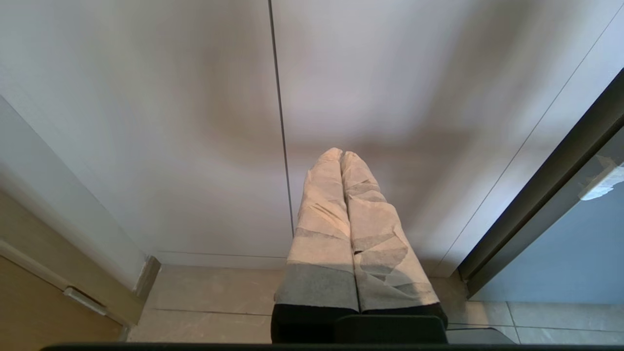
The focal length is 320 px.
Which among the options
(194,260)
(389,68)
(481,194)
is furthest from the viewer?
(194,260)

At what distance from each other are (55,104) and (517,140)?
32.11 inches

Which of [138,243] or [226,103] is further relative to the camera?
[138,243]

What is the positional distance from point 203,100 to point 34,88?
26.2 cm

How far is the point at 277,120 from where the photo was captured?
55.2 cm

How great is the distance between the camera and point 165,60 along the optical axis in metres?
0.461

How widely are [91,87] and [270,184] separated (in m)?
0.362

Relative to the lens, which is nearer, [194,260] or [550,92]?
[550,92]

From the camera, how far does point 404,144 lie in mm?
596

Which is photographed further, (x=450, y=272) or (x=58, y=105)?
(x=450, y=272)

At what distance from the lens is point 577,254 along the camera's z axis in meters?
0.750

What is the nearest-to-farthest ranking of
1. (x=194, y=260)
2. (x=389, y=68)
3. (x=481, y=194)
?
(x=389, y=68), (x=481, y=194), (x=194, y=260)

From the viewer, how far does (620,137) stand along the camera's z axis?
51.0 cm

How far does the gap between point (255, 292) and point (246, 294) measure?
30mm

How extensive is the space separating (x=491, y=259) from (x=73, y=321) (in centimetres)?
106.5

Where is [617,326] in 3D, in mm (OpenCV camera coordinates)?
(960, 460, 979)

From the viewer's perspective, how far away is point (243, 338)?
943mm

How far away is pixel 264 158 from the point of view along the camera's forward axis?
2.059ft

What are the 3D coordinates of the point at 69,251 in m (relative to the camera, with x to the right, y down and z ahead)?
(-0.498, 0.147, 0.639)

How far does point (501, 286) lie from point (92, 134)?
43.90 inches

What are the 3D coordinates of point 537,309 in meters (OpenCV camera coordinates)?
(0.737, 0.423, 1.015)

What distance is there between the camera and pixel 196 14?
16.15 inches

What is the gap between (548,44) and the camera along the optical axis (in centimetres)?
43.8
